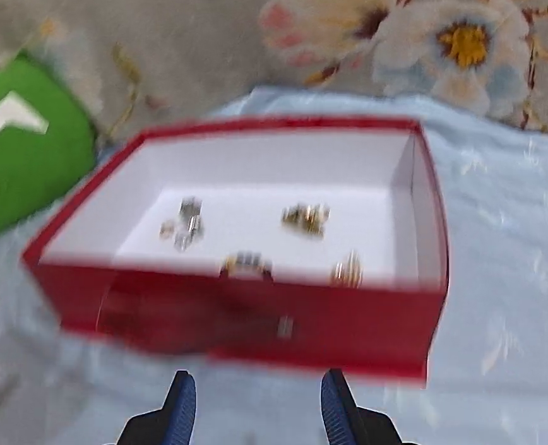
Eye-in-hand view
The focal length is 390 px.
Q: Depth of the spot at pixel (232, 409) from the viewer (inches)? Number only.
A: 9.6
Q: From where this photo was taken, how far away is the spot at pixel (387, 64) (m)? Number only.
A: 0.478
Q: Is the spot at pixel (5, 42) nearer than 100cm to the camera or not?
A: yes
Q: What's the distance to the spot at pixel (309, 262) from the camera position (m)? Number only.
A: 0.359
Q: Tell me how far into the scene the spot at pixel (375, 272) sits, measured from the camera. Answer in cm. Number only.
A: 33.7
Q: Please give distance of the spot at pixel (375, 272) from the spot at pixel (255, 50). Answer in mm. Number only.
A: 347
